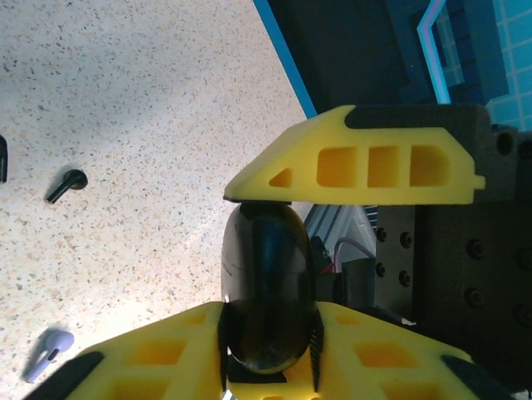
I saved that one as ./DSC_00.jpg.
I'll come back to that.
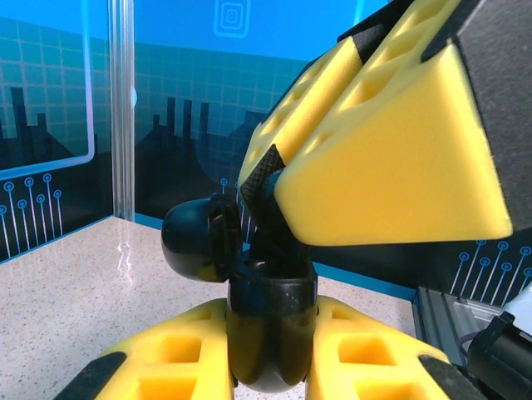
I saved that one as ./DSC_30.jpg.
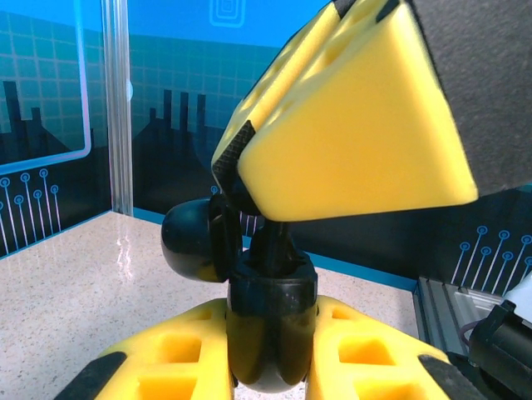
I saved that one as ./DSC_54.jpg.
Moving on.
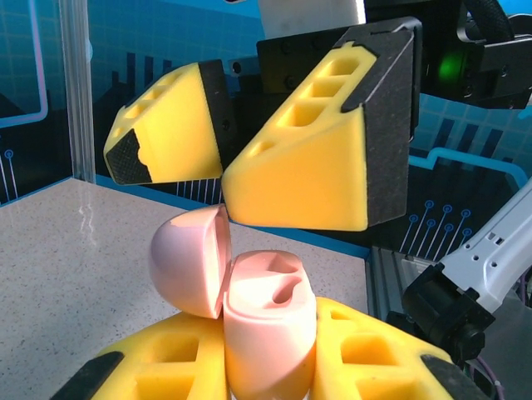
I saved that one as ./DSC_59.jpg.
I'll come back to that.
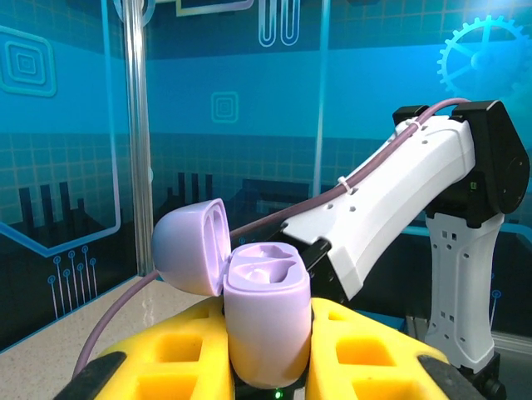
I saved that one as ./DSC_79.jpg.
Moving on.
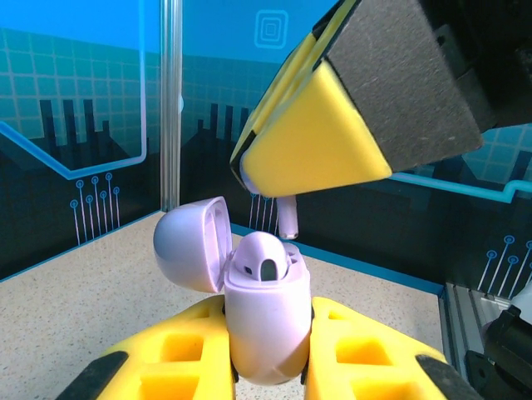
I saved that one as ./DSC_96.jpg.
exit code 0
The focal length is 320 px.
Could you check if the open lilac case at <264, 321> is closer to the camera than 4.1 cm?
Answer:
no
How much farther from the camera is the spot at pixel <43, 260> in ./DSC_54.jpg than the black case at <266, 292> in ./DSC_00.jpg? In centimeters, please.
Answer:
50.1
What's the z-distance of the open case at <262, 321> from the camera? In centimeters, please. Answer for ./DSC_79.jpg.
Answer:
6.7
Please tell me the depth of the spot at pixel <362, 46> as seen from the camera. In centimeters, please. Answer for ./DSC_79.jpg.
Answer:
68.5
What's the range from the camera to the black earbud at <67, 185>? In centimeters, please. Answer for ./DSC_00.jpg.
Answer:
23.5
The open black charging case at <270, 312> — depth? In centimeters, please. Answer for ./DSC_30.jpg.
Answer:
7.0
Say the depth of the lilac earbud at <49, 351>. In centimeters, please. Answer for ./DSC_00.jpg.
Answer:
21.2
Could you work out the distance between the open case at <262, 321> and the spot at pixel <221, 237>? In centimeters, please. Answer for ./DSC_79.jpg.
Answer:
3.0
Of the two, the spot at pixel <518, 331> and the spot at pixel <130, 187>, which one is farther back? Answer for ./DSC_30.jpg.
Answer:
spot at pixel <130, 187>
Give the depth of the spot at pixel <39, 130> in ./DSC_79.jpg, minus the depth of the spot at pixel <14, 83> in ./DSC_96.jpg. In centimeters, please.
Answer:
13.4
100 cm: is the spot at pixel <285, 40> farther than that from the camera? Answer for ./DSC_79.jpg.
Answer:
no
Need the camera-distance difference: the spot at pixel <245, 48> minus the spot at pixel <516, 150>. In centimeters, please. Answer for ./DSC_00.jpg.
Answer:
37.7
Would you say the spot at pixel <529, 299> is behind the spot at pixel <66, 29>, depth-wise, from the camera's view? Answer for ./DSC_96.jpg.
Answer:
no
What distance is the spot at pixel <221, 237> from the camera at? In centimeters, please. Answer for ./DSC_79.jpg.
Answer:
9.0
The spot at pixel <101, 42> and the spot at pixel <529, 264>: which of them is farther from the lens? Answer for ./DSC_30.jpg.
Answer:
spot at pixel <101, 42>
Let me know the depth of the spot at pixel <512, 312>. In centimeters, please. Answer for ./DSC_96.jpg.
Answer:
35.2
